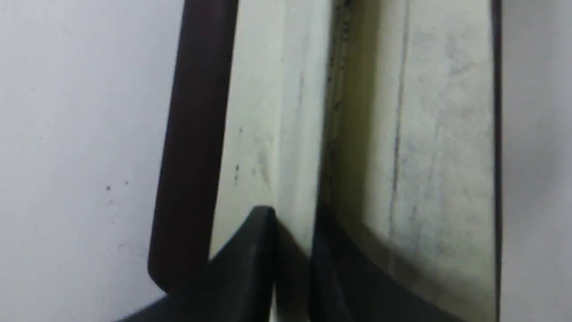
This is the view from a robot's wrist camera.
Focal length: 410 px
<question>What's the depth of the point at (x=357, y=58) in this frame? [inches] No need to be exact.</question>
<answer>The point at (x=357, y=58) sits about 5 in away.</answer>
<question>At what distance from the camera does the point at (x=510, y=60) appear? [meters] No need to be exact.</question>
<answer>About 0.11 m from the camera.</answer>
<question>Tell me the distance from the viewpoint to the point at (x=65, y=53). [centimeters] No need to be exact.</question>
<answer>The point at (x=65, y=53) sits about 15 cm away.</answer>
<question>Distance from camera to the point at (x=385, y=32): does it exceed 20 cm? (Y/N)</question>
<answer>N</answer>
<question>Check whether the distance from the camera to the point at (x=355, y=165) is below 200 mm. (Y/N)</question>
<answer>Y</answer>
